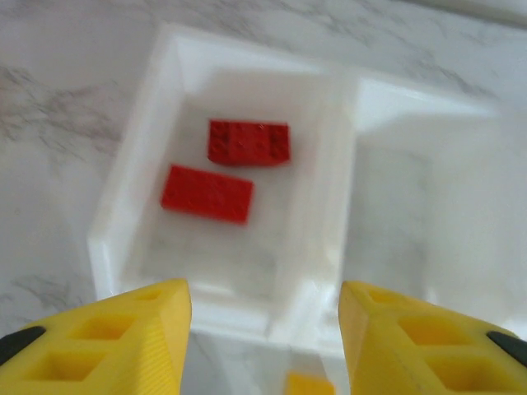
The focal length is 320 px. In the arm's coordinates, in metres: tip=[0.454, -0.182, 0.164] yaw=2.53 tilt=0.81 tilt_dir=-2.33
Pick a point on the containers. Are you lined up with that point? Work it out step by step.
Containers: pixel (214, 309)
Where the gripper would land if it went straight down: (233, 291)
Offset right in the image ≈ -0.014 m
Offset up in the image ≈ -0.010 m
Image right, in the arm's axes = (cos(yaw), sin(yaw)) = (cos(2.53), sin(2.53)) = (-0.819, 0.574)
Image up, in the arm's axes = (-sin(yaw), cos(yaw)) = (-0.574, -0.819)
Move = offset right · image right + offset up · image up = -0.014 · (-0.819, 0.574) + (-0.010) · (-0.574, -0.819) = (0.017, 0.000) m
New position = tip + move = (0.454, -0.182) + (0.017, 0.000) = (0.471, -0.182) m
Length of the move = √(0.017² + 0.000²) = 0.017 m
Lined up (within 0.02 m)? 0.017 < 0.02, so yes
